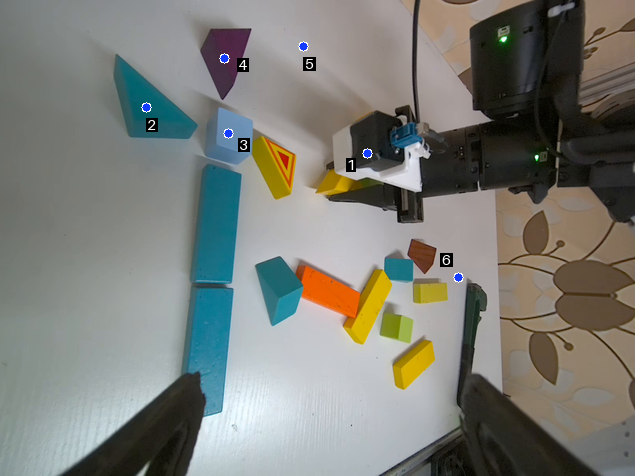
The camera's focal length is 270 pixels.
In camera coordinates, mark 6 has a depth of 52 cm.
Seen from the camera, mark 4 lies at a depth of 22 cm.
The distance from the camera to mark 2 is 18 cm.
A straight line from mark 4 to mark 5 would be 13 cm long.
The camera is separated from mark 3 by 22 cm.
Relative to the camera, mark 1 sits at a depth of 19 cm.
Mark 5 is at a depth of 31 cm.
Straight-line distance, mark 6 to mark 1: 44 cm.
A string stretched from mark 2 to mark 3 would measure 5 cm.
